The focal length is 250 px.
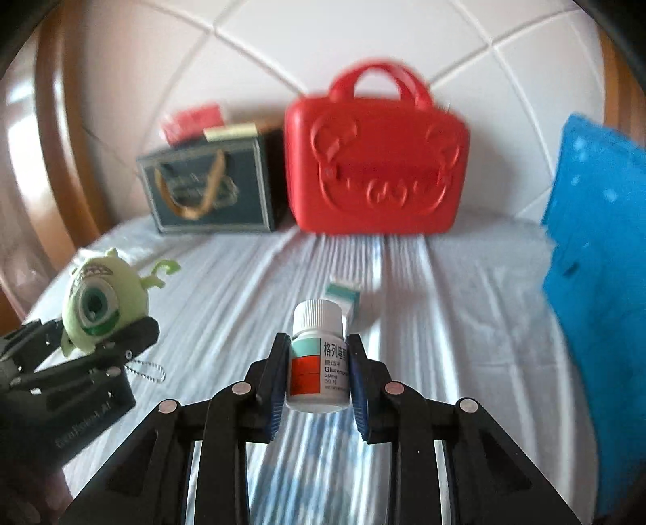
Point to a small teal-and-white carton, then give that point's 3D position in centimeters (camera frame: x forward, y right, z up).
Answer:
(345, 299), at (27.3, 3.1, -2.7)

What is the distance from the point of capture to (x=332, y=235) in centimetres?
43.7

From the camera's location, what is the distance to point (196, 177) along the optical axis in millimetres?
378

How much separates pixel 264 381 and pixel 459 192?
1.378ft

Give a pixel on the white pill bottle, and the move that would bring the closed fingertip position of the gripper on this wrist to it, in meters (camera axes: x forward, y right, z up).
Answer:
[317,360], offset (-0.033, -0.001, 0.002)

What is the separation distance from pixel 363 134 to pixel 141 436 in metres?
0.372

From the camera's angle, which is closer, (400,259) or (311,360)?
(311,360)

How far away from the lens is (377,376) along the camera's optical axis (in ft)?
0.280

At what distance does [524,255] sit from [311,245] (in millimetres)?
449

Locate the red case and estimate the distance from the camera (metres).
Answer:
(378, 162), 0.328 metres

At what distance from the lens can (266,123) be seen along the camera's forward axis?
37.5cm

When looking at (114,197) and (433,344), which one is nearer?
(433,344)

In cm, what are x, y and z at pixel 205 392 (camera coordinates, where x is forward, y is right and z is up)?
(22.2, -11.8, -12.3)

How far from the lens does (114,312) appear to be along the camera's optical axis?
0.108 metres

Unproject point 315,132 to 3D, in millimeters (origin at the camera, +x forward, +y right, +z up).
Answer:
(301, -2, 195)

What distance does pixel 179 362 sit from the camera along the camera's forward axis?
247 mm

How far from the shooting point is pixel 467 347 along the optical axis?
0.828 ft

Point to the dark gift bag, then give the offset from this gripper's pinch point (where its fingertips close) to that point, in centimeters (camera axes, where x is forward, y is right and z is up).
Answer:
(210,190), offset (25.6, -18.6, 18.3)

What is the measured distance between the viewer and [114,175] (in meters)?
0.506

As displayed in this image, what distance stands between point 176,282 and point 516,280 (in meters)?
0.576
